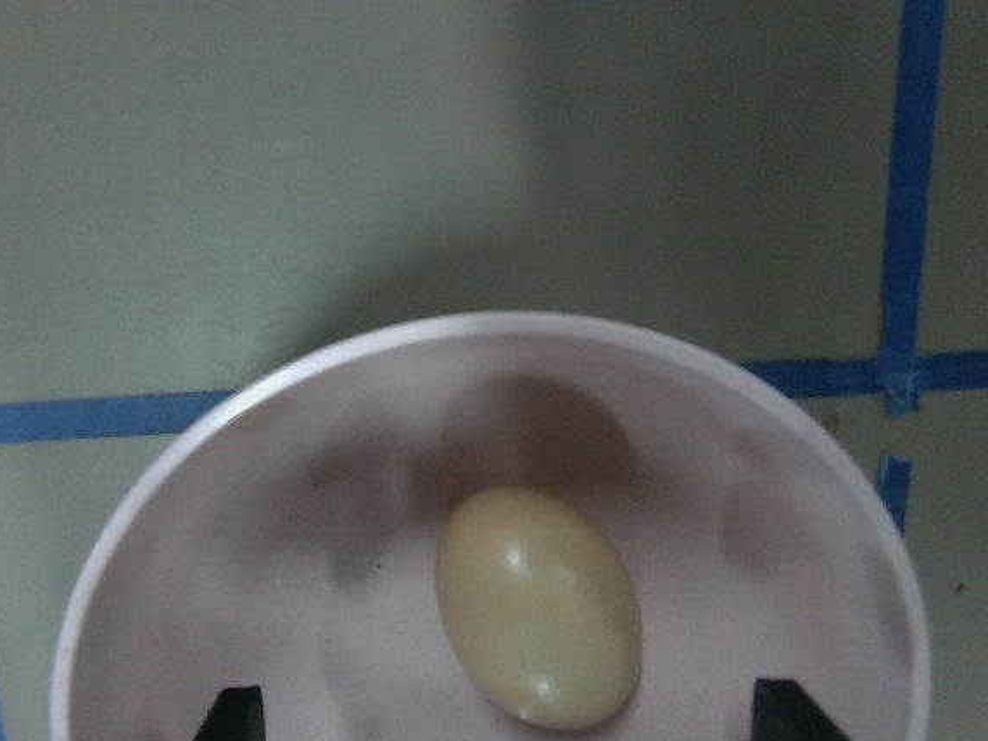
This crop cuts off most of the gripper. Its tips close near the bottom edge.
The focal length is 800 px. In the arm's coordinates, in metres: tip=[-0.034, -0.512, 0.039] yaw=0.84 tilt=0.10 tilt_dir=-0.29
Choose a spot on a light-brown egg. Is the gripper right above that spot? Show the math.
Light-brown egg: pixel (532, 586)
Where the gripper would land: (496, 678)
Offset right in the picture ≈ 0.007 m
Offset up in the picture ≈ 0.020 m
Picture right, in the arm's axes = (cos(yaw), sin(yaw)) = (cos(0.84), sin(0.84)) = (0.667, 0.745)
Picture up, in the arm's axes = (-sin(yaw), cos(yaw)) = (-0.745, 0.667)
Move = offset right × picture right + offset up × picture up = 0.007 × (0.667, 0.745) + 0.020 × (-0.745, 0.667) = (-0.010, 0.019) m
Goal = tip + move = (-0.034, -0.512) + (-0.010, 0.019) = (-0.044, -0.493) m
Distance to move = √((-0.010)² + 0.019²) = 0.021 m
Lined up (within 0.02 m)? 0.021 ≥ 0.02, so no
